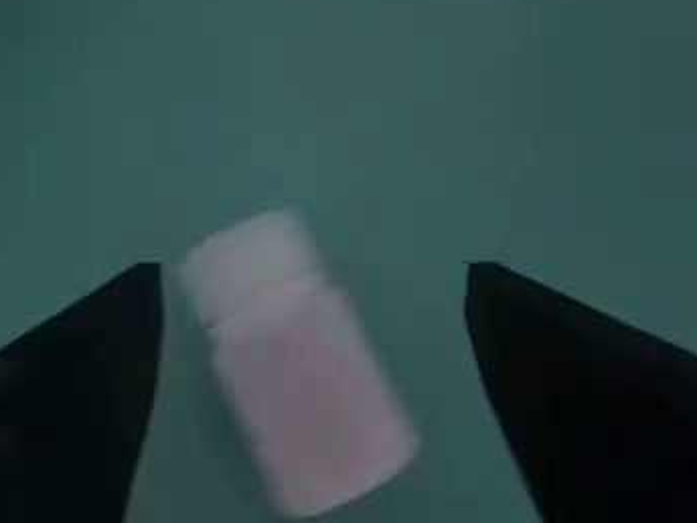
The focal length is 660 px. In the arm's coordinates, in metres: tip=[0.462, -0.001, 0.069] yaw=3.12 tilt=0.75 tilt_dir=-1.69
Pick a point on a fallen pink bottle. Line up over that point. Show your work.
Fallen pink bottle: at (292, 367)
Going straight down, the gripper lands at: (288, 336)
Error right in the picture ≈ 0.001 m
Error up in the picture ≈ -0.007 m
Picture right, in the arm's axes = (cos(yaw), sin(yaw)) = (cos(3.12), sin(3.12)) = (-1.000, 0.022)
Picture up, in the arm's axes = (-sin(yaw), cos(yaw)) = (-0.022, -1.000)
Move = error right × picture right + error up × picture up = 0.001 × (-1.000, 0.022) + (-0.007) × (-0.022, -1.000) = (-0.001, 0.007) m
New position = tip + move = (0.462, -0.001) + (-0.001, 0.007) = (0.461, 0.006) m
Length of the move = √((-0.001)² + 0.007²) = 0.007 m
Lined up already (within 0.02 m)? 0.007 < 0.02, so yes
